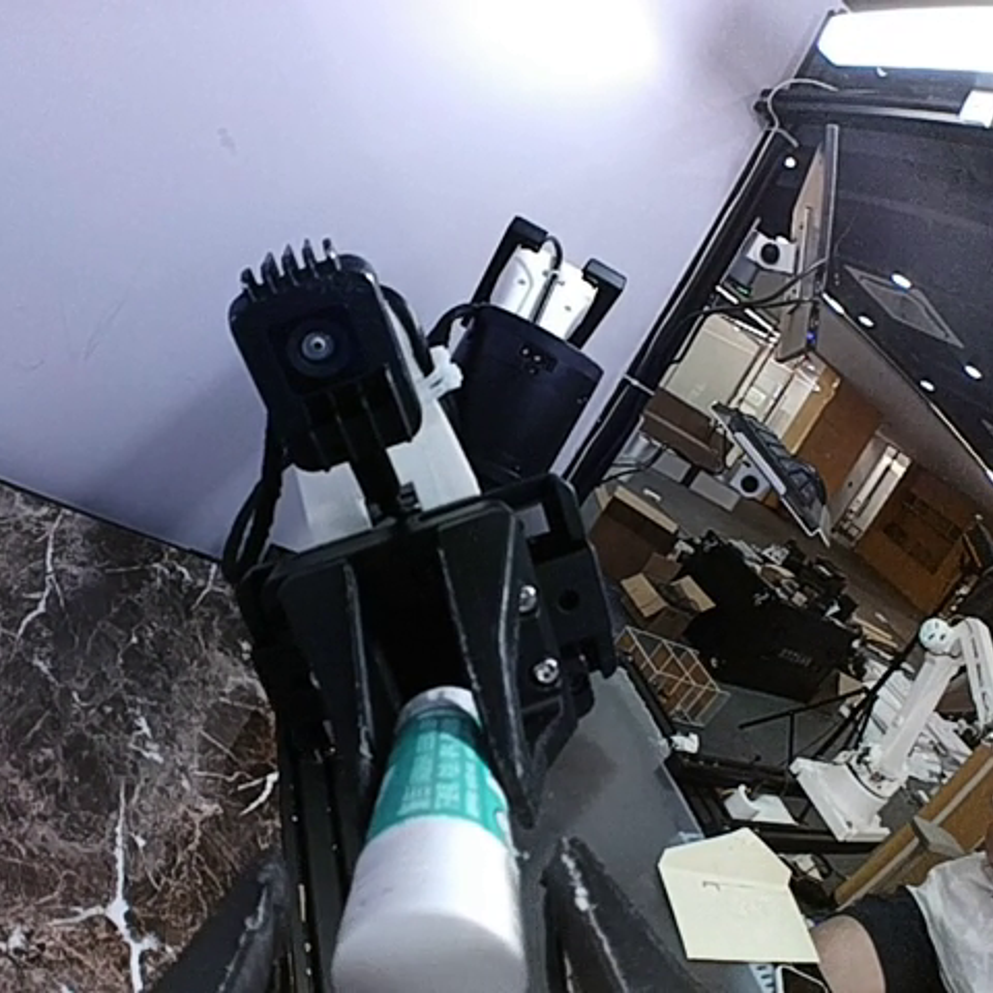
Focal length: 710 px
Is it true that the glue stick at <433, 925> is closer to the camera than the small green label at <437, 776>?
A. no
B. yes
B
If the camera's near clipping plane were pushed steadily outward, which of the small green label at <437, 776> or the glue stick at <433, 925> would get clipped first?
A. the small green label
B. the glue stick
B
